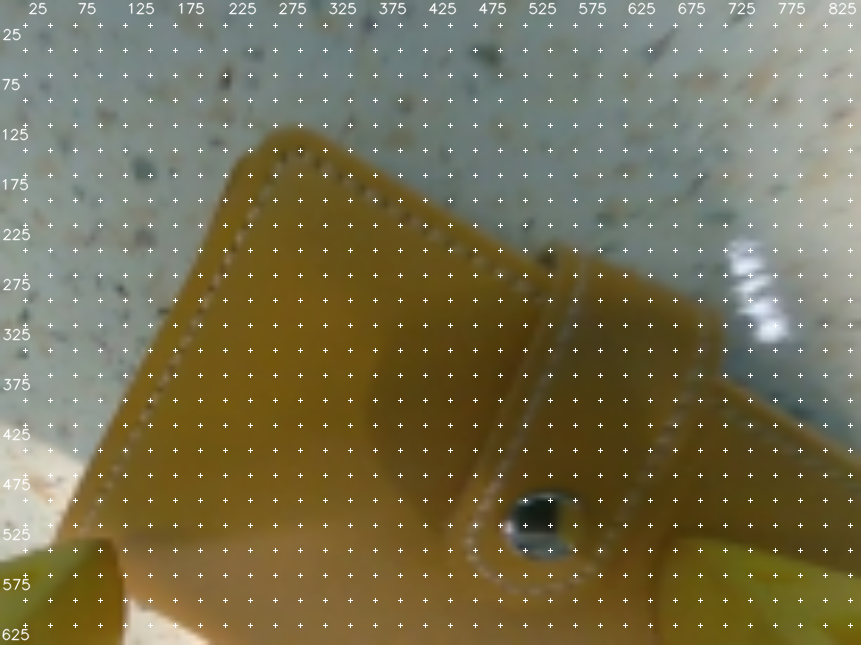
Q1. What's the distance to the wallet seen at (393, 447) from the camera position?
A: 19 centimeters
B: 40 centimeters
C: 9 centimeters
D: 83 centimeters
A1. C: 9 centimeters

